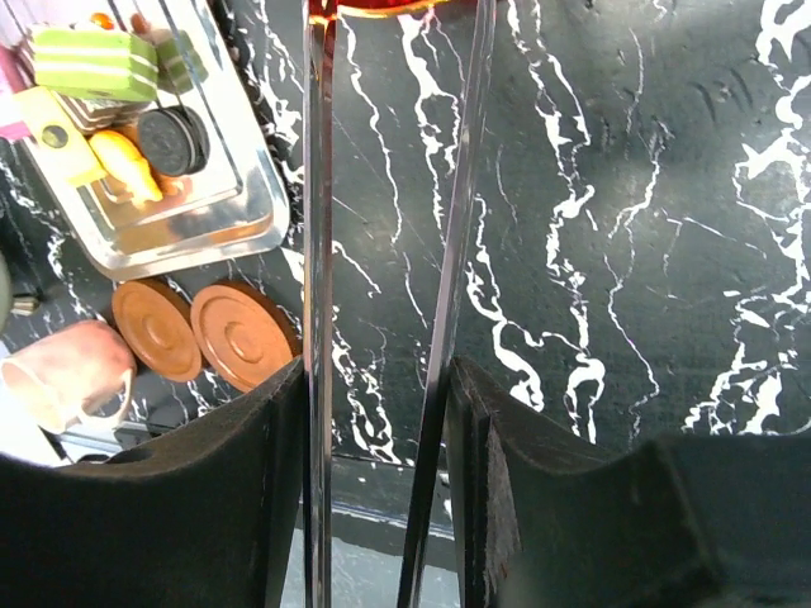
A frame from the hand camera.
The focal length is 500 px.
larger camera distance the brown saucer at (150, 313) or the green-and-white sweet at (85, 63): the brown saucer
